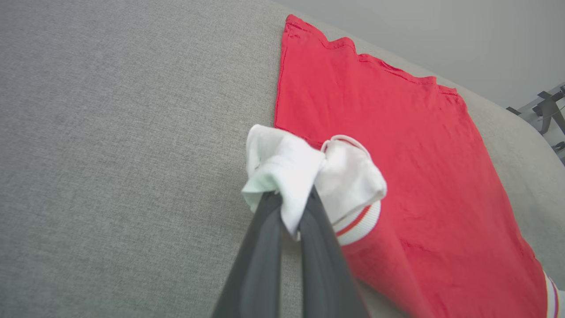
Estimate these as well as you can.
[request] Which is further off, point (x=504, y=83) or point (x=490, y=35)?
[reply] point (x=504, y=83)
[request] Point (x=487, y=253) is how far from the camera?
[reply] 22.3 centimetres
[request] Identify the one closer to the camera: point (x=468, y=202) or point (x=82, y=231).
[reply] point (x=82, y=231)
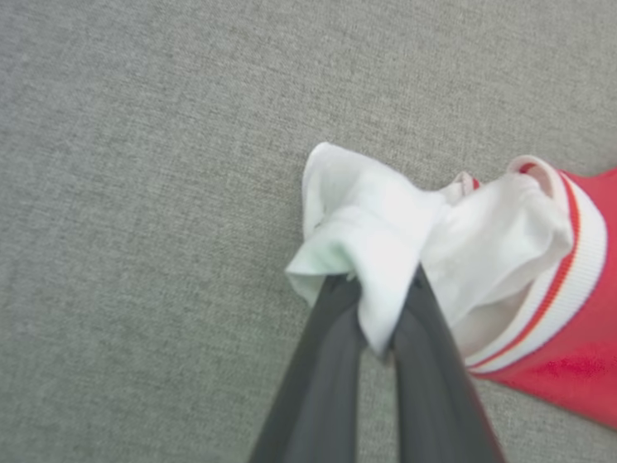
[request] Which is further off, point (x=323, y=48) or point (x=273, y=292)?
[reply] point (x=323, y=48)
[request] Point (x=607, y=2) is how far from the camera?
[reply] 19.7 centimetres
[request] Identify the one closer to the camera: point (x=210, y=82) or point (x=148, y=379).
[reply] point (x=148, y=379)
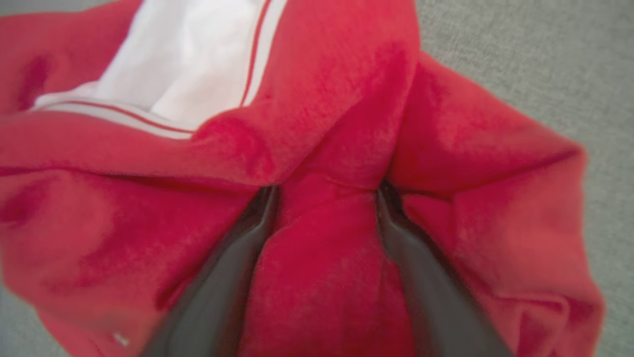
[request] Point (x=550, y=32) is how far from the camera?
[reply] 8.1 centimetres
